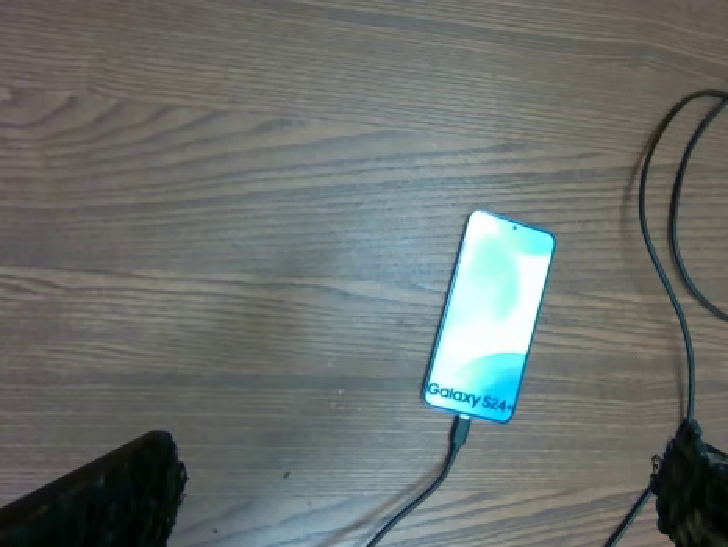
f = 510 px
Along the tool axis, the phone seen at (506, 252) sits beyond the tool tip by 30 cm.
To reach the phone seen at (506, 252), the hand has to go right.
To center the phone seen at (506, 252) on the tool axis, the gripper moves 6 cm right and 8 cm down.
